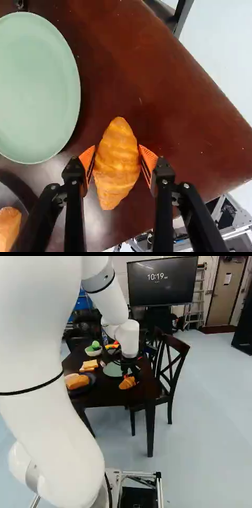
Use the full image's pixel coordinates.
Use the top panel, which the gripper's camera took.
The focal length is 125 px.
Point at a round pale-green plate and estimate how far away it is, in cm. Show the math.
Location: (26, 87)
Opposite edges: (24, 12), (24, 163)
Size in the image = 163 − 12 = 151 px
Actual size ≈ 25.3 cm
Distance = focal length × actual size / size in the image = 125 × 25.3 / 151 = 20.9 cm
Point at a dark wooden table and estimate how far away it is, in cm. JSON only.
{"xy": [179, 107], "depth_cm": 17.0}
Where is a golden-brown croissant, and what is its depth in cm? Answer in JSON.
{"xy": [116, 167], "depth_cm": 15.7}
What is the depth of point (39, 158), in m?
0.227
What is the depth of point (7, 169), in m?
0.276
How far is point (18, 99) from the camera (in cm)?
23.1
